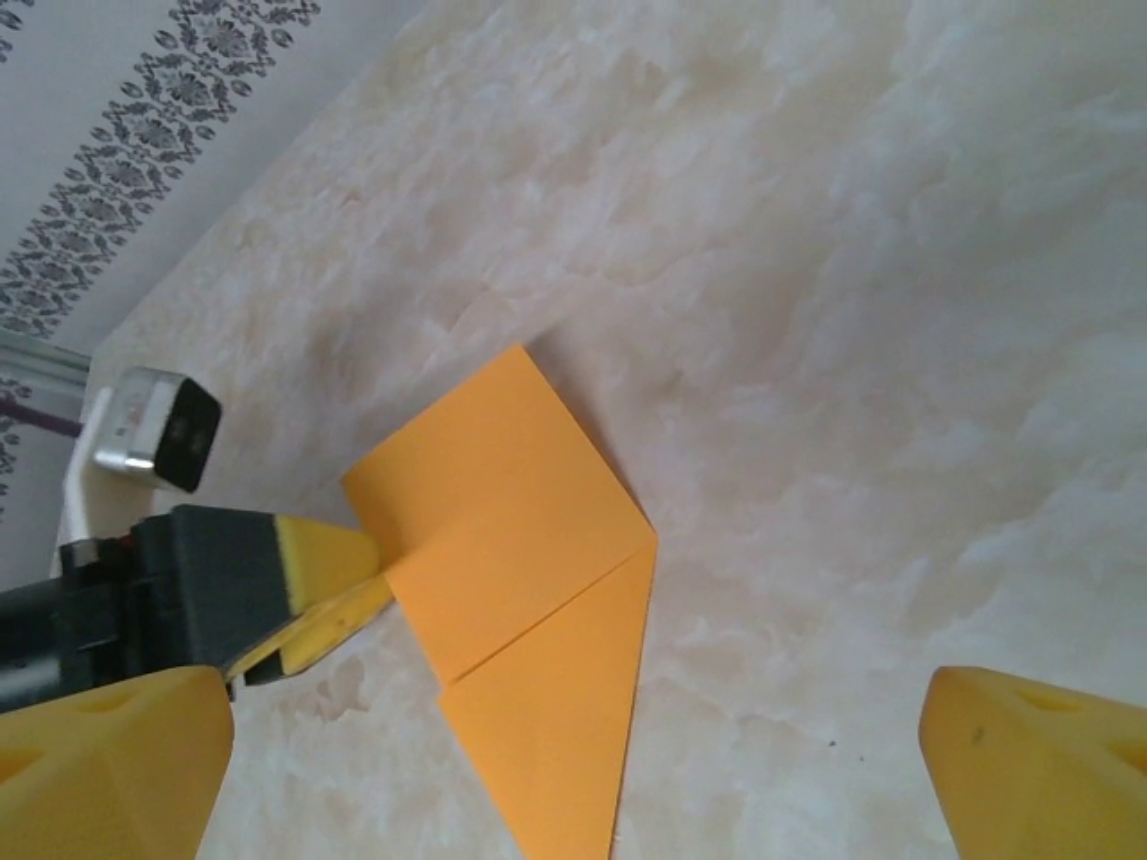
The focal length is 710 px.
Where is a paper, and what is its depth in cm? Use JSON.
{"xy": [520, 574], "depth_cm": 25.9}
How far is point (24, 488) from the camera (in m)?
0.772
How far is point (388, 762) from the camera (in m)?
0.306
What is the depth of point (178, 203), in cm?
63.8
